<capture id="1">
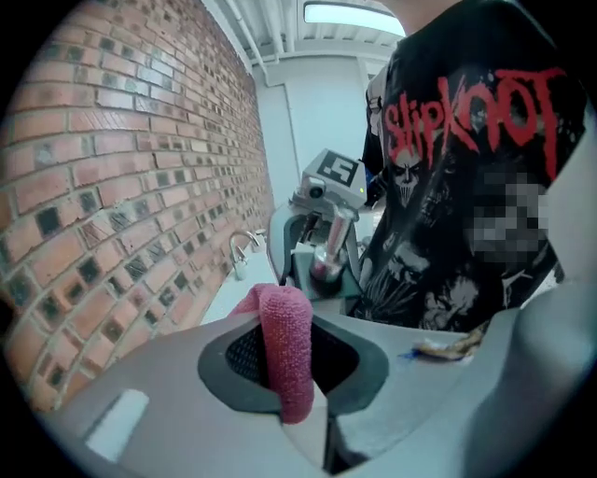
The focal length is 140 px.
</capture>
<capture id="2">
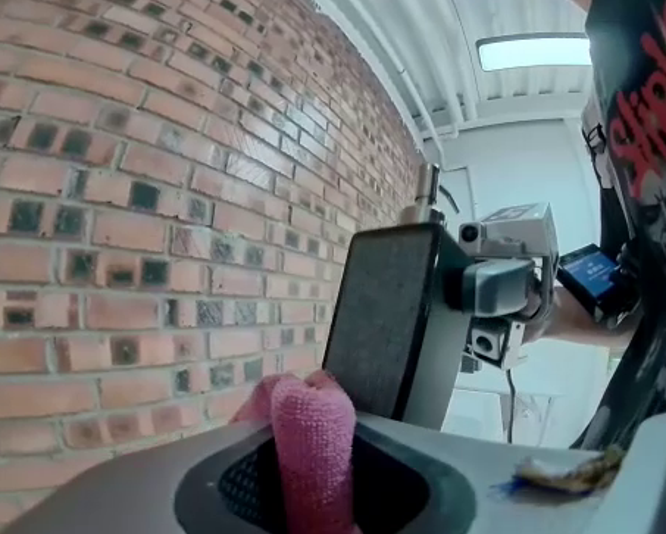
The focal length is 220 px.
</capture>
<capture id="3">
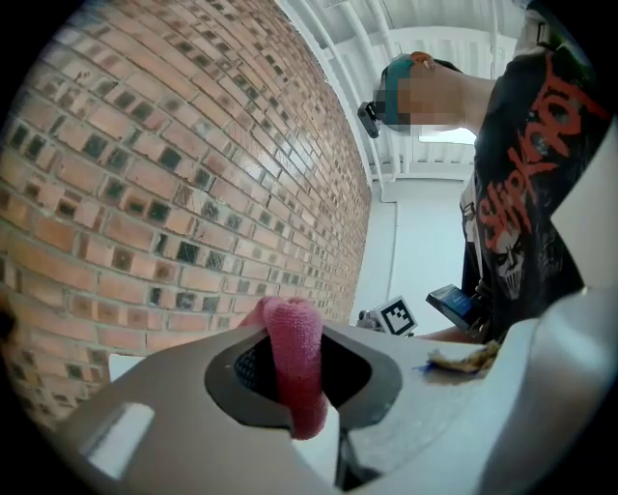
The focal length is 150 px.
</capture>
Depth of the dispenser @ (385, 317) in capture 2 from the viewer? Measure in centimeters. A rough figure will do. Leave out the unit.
10
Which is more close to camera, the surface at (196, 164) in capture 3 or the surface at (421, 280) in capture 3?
surface at (196, 164) in capture 3
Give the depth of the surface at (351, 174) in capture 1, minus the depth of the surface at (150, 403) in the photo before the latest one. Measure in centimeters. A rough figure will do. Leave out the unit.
-8
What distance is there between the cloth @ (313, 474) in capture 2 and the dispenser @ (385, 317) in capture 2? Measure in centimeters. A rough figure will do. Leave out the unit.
7
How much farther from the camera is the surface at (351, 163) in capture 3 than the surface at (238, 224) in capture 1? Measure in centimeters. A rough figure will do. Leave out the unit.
32
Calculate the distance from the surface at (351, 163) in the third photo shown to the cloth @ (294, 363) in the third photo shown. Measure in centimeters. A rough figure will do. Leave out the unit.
136
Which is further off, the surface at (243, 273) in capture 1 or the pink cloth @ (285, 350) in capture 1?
surface at (243, 273) in capture 1
